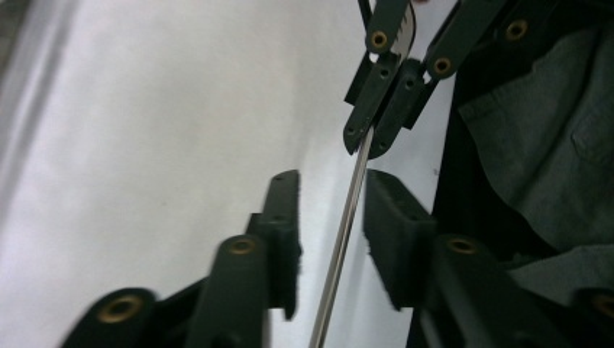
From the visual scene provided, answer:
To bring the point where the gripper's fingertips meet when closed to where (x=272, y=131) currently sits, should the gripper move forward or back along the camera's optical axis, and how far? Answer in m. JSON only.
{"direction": "forward", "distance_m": 0.063}

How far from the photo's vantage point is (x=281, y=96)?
7.03 inches

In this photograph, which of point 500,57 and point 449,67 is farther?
point 500,57

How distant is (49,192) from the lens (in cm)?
17.1

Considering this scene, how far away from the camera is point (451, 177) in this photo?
0.739 feet

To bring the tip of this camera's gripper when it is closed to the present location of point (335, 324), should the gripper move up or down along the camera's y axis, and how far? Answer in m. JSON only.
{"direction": "down", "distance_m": 0.072}

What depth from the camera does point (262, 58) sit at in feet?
0.593

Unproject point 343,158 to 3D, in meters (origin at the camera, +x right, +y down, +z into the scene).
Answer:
(0.021, -0.009, 0.176)

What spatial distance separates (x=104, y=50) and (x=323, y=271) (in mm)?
177

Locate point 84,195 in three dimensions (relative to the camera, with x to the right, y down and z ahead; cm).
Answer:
(-12.2, 1.1, 17.1)

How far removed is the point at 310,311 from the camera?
167mm

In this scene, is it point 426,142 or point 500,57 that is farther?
point 500,57

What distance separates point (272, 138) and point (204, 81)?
0.167 feet

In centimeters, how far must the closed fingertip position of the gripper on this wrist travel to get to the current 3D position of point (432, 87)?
5.6

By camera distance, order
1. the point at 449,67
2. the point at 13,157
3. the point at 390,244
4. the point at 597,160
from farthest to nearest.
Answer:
the point at 597,160, the point at 13,157, the point at 449,67, the point at 390,244

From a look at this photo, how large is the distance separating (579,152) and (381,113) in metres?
0.174

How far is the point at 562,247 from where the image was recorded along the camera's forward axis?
20.0 centimetres

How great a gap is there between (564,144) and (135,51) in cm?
28.3

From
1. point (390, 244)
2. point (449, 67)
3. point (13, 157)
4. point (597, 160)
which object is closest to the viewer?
point (390, 244)

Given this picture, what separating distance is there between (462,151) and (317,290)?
145 mm

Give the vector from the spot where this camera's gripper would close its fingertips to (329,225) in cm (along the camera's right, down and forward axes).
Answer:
(0.3, 2.0, 5.8)

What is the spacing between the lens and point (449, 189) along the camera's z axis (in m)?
0.225

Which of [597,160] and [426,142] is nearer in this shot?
[426,142]

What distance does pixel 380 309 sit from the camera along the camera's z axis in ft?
0.551

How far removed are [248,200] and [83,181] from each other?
0.301ft

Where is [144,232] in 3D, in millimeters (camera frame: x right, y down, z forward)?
(-88, 32, 170)

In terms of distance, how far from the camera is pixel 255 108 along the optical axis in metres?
0.178
